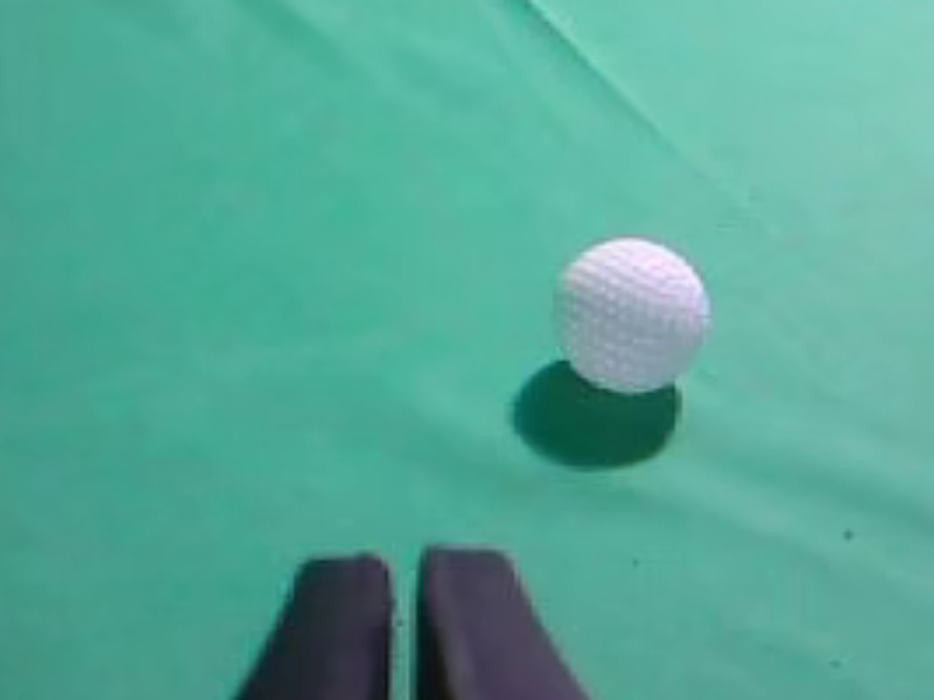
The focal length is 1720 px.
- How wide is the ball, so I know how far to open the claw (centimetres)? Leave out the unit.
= 3.8
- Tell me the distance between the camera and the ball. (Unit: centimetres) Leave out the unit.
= 43.8
